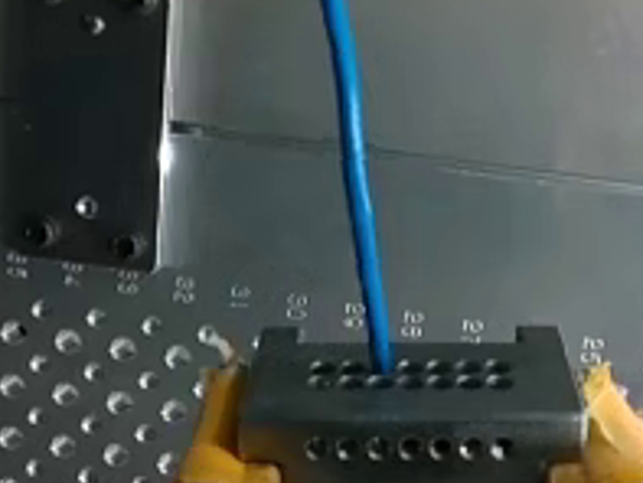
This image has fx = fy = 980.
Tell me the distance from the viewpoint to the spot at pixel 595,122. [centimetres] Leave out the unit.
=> 30.3
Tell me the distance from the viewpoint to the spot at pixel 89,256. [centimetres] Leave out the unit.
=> 34.1
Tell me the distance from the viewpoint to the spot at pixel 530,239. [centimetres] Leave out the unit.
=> 31.5
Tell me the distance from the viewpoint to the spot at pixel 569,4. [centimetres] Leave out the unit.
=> 29.8
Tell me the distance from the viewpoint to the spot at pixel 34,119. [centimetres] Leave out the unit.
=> 33.8
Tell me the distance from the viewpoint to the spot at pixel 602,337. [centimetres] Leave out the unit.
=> 31.6
